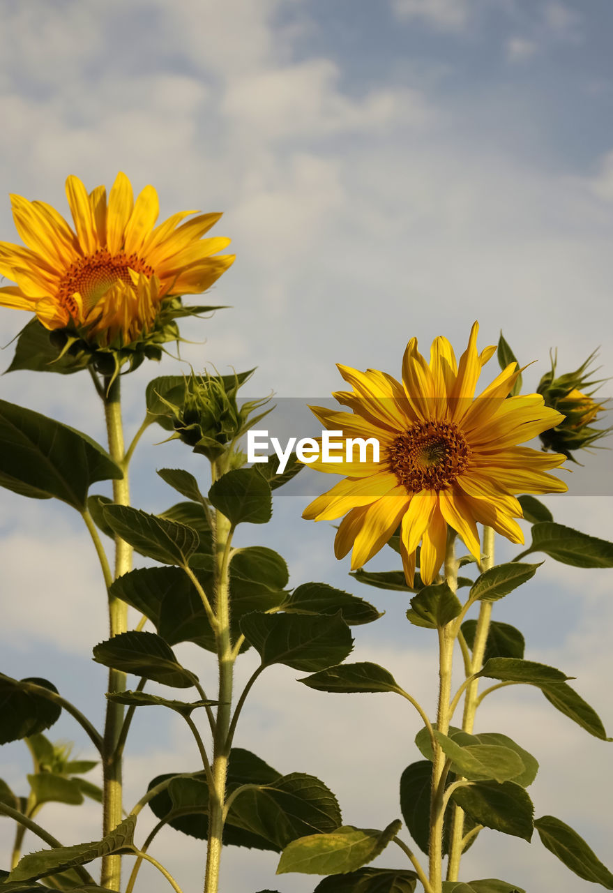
Comparing how far the sunflower center disc at (98, 277) and the sunflower at (433, 456) are from the camera, the farther is the sunflower center disc.
The actual length of the sunflower center disc at (98, 277) is close to 0.062 m.
The sunflower at (433, 456) measures 0.146 m across.
